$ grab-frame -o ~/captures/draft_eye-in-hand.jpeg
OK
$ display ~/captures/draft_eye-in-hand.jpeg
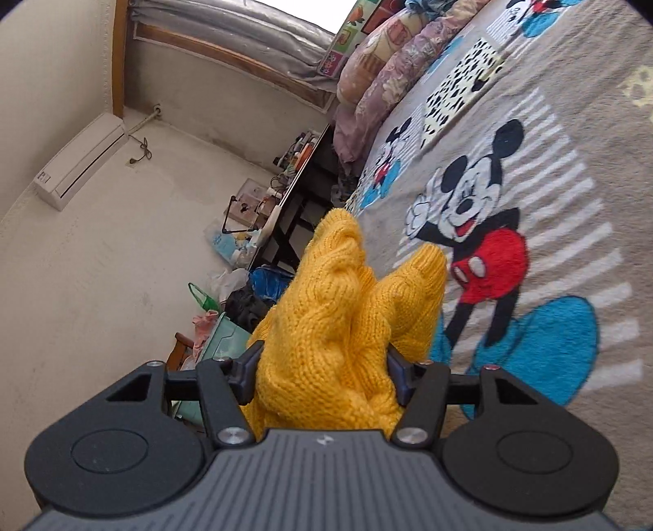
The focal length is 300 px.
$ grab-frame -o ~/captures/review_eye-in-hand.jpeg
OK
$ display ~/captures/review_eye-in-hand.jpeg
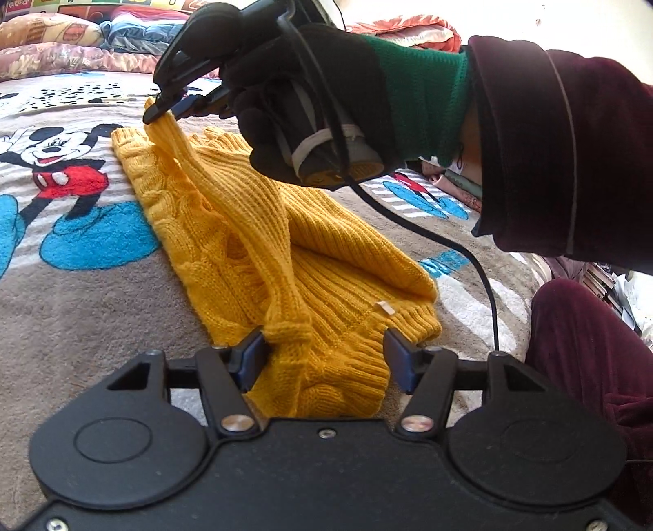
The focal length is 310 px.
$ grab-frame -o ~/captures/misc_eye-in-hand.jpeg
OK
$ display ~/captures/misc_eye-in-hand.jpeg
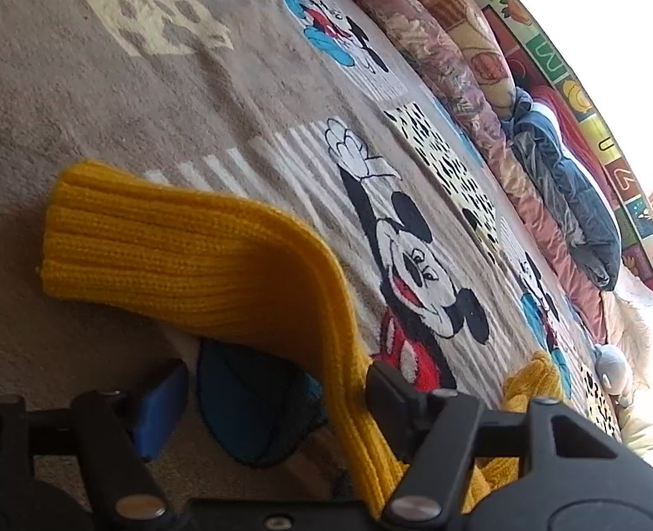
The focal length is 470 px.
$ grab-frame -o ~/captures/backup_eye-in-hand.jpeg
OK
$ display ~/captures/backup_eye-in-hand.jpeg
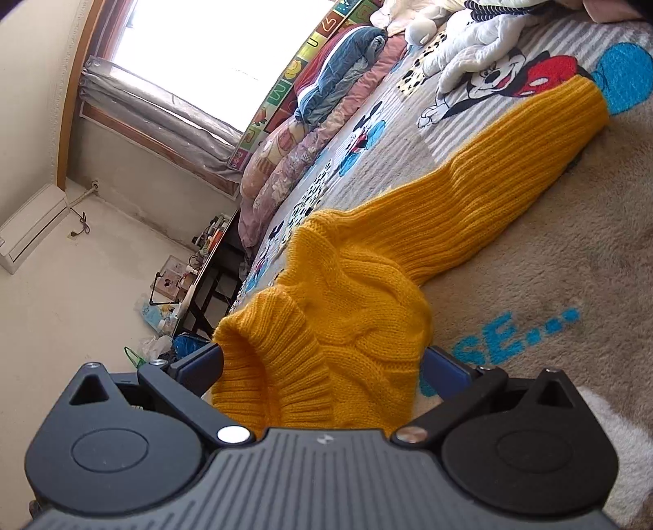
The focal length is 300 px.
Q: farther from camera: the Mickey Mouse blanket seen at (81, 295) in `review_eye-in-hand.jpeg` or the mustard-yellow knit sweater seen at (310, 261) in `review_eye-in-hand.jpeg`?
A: mustard-yellow knit sweater
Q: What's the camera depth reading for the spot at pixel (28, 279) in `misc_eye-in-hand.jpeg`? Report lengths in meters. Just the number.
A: 0.127
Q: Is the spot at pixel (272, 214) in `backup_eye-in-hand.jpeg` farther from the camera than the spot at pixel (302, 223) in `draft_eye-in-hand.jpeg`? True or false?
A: False.
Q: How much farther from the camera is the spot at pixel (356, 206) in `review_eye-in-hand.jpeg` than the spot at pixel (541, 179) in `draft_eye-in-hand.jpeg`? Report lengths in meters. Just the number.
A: 0.189
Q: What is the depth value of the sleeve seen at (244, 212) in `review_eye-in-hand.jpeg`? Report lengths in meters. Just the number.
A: 0.175
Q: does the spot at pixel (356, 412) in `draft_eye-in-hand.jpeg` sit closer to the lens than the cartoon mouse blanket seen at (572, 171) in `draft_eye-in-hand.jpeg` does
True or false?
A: True.
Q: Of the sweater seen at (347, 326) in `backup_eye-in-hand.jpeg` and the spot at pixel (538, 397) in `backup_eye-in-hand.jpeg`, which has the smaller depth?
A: spot at pixel (538, 397) in `backup_eye-in-hand.jpeg`
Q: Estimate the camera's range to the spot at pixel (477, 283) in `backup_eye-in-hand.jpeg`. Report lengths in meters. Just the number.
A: 0.196
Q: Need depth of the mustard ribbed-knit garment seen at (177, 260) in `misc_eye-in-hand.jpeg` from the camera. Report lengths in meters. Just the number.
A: 0.136
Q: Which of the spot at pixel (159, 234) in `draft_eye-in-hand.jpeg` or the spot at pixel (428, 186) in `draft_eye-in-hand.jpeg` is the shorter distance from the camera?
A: spot at pixel (428, 186) in `draft_eye-in-hand.jpeg`
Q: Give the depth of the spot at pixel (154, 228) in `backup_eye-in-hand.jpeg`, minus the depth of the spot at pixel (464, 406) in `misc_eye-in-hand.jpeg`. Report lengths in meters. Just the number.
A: 2.299
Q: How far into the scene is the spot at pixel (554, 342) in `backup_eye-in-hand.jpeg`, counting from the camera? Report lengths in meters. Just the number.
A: 0.123
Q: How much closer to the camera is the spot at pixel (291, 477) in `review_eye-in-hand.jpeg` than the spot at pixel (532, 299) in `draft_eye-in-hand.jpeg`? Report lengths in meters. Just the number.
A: 0.136
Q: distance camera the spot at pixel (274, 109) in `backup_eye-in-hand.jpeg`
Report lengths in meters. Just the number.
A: 1.605
